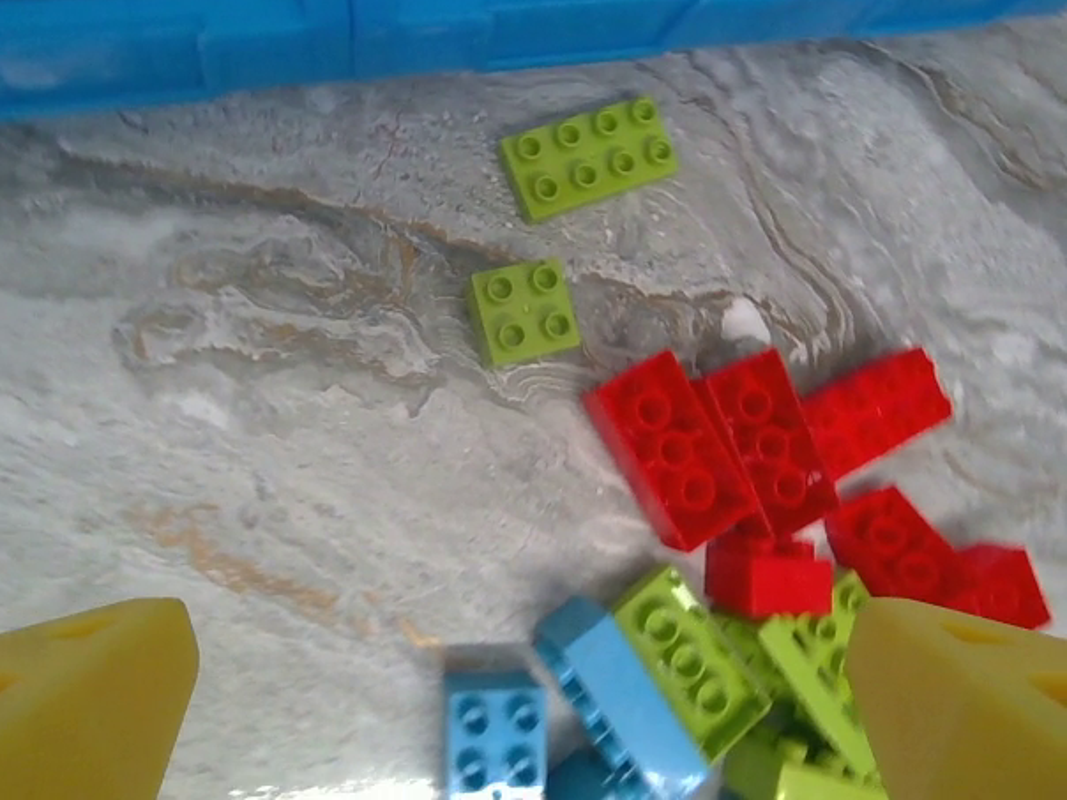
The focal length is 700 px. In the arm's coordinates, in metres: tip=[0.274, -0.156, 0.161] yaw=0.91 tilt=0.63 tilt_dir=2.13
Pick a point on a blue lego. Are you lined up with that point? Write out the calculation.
Blue lego: at (495, 710)
Going straight down, the gripper lands at: (411, 541)
Offset right in the image ≈ 0.026 m
Offset up in the image ≈ -0.052 m
Image right, in the arm's axes = (cos(yaw), sin(yaw)) = (cos(0.91), sin(0.91)) = (0.614, 0.790)
Image up, in the arm's axes = (-sin(yaw), cos(yaw)) = (-0.790, 0.614)
Move = offset right × image right + offset up × image up = 0.026 × (0.614, 0.790) + (-0.052) × (-0.790, 0.614) = (0.057, -0.011) m
New position = tip + move = (0.274, -0.156) + (0.057, -0.011) = (0.331, -0.167) m
Distance to move = √(0.057² + (-0.011)²) = 0.058 m
Lined up (within 0.02 m)? 0.058 ≥ 0.02, so no
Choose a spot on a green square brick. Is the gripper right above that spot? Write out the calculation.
Green square brick: at (523, 318)
Going straight down, the gripper lands at: (411, 541)
Offset right in the image ≈ 0.034 m
Offset up in the image ≈ 0.074 m
Image right, in the arm's axes = (cos(yaw), sin(yaw)) = (cos(0.91), sin(0.91)) = (0.614, 0.790)
Image up, in the arm's axes = (-sin(yaw), cos(yaw)) = (-0.790, 0.614)
Move = offset right × image right + offset up × image up = 0.034 × (0.614, 0.790) + 0.074 × (-0.790, 0.614) = (-0.038, 0.072) m
New position = tip + move = (0.274, -0.156) + (-0.038, 0.072) = (0.236, -0.084) m
Distance to move = √((-0.038)² + 0.072²) = 0.081 m
Lined up (within 0.02 m)? 0.081 ≥ 0.02, so no
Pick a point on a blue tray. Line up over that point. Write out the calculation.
Blue tray: at (45, 32)
Going straight down, the gripper lands at: (411, 541)
Offset right in the image ≈ -0.102 m
Offset up in the image ≈ 0.133 m
Image right, in the arm's axes = (cos(yaw), sin(yaw)) = (cos(0.91), sin(0.91)) = (0.614, 0.790)
Image up, in the arm's axes = (-sin(yaw), cos(yaw)) = (-0.790, 0.614)
Move = offset right × image right + offset up × image up = -0.102 × (0.614, 0.790) + 0.133 × (-0.790, 0.614) = (-0.168, 0.001) m
New position = tip + move = (0.274, -0.156) + (-0.168, 0.001) = (0.106, -0.155) m
Distance to move = √((-0.168)² + 0.001²) = 0.168 m
Lined up to begin with (within 0.02 m)? 0.168 ≥ 0.02, so no
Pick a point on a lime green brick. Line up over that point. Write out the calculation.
Lime green brick: at (575, 163)
Going straight down, the gripper lands at: (411, 541)
Offset right in the image ≈ 0.055 m
Offset up in the image ≈ 0.136 m
Image right, in the arm's axes = (cos(yaw), sin(yaw)) = (cos(0.91), sin(0.91)) = (0.614, 0.790)
Image up, in the arm's axes = (-sin(yaw), cos(yaw)) = (-0.790, 0.614)
Move = offset right × image right + offset up × image up = 0.055 × (0.614, 0.790) + 0.136 × (-0.790, 0.614) = (-0.074, 0.127) m
New position = tip + move = (0.274, -0.156) + (-0.074, 0.127) = (0.200, -0.029) m
Distance to move = √((-0.074)² + 0.127²) = 0.147 m
Lined up to begin with (within 0.02 m)? 0.147 ≥ 0.02, so no
